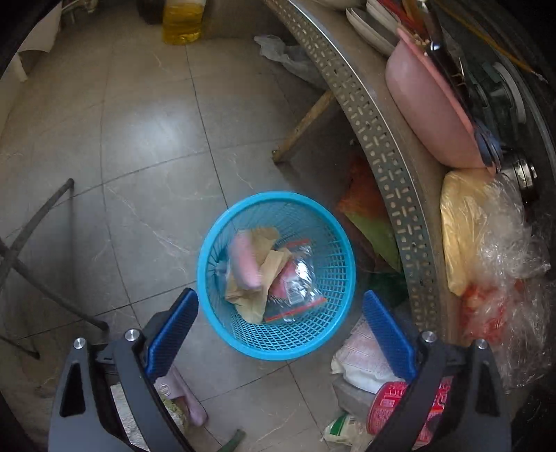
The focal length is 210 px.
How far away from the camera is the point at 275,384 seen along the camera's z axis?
460 millimetres

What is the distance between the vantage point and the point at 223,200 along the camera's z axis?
1.589ft

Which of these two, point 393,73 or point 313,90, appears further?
point 313,90

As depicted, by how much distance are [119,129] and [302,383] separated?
0.85 metres

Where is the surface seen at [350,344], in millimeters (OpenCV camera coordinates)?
(198, 301, 507)

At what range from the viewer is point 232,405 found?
1.336ft

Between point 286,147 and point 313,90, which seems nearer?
point 286,147

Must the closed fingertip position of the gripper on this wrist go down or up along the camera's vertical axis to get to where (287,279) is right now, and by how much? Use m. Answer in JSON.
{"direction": "down", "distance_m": 0.045}

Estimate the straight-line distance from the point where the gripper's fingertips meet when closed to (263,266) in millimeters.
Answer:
265

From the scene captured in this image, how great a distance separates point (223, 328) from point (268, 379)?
329 millimetres

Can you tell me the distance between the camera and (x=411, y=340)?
0.211ft

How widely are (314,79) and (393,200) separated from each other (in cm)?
64.3

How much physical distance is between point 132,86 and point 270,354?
76.4cm

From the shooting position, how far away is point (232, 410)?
1.327 feet

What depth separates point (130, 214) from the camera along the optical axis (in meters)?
0.39

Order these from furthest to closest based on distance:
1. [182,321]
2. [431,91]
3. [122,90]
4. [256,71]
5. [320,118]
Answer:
[256,71], [122,90], [320,118], [431,91], [182,321]

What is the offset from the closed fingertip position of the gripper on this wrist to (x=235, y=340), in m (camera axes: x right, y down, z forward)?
(-0.055, 0.105, 0.122)

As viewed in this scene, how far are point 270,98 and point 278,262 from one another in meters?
0.53

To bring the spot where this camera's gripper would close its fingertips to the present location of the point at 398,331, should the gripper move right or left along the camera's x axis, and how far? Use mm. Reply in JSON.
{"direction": "right", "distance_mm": 49}

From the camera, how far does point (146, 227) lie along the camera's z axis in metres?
0.41

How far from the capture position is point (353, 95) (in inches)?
9.18

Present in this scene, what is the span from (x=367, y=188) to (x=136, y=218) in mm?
546

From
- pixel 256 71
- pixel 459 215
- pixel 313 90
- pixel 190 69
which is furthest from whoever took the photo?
pixel 313 90

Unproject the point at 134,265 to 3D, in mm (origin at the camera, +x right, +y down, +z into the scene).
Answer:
(-308, 68, 383)

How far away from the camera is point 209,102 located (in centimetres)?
50.4

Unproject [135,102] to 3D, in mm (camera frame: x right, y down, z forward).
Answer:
(-405, -372, 418)

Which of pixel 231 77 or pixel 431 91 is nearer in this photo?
pixel 431 91
